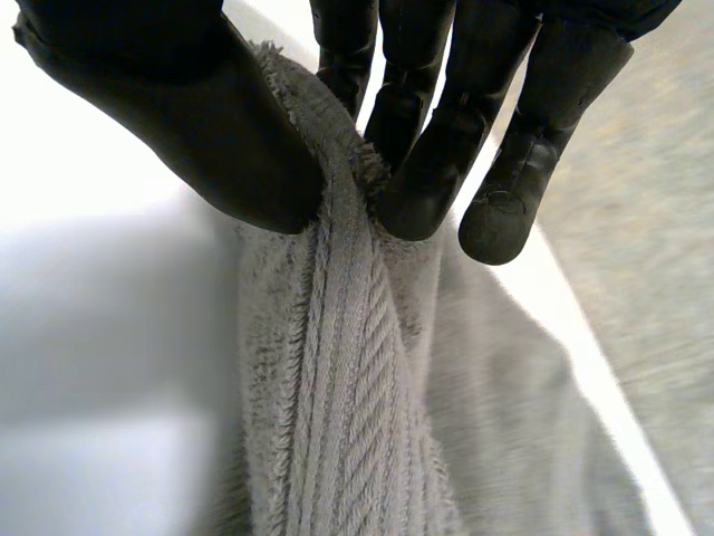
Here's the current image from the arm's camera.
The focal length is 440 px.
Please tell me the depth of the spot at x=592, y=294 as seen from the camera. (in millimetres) I'd estimate 589mm.
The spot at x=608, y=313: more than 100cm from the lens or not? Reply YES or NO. NO
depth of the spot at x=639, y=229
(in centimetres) I'd say 56.5cm.
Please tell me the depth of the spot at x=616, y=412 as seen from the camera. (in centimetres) 49.5cm, roughly.
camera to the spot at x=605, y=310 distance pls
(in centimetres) 57.4cm.
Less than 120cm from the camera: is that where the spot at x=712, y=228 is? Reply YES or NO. YES
